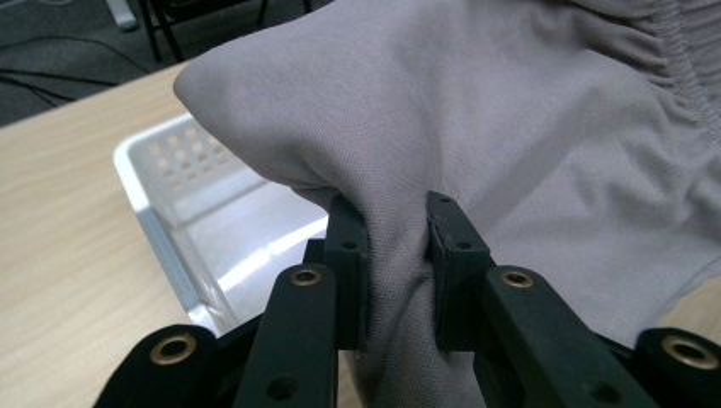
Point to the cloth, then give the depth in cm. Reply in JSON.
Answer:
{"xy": [475, 128], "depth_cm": 12.0}

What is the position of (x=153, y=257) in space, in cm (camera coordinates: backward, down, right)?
(-31.1, 4.6, -17.4)

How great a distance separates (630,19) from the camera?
0.14m

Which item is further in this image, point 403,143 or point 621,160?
point 621,160

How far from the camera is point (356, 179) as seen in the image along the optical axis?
89mm

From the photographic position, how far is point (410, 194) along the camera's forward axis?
9.3 centimetres

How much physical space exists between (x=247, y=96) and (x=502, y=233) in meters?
0.09

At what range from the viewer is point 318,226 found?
0.34m

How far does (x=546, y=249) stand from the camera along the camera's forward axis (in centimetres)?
12.3

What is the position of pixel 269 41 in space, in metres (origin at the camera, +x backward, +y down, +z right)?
(-0.112, -0.049, -0.027)

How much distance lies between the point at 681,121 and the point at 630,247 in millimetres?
60

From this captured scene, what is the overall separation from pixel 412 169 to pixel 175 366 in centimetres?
6.6

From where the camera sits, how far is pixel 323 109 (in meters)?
0.09

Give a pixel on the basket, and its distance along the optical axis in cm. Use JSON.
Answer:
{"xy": [196, 196], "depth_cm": 33.9}

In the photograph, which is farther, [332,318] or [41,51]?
[41,51]

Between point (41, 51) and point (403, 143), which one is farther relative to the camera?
point (41, 51)

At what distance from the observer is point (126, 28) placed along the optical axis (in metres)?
1.41

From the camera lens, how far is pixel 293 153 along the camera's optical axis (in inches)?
3.80

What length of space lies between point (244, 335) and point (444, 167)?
0.239 feet
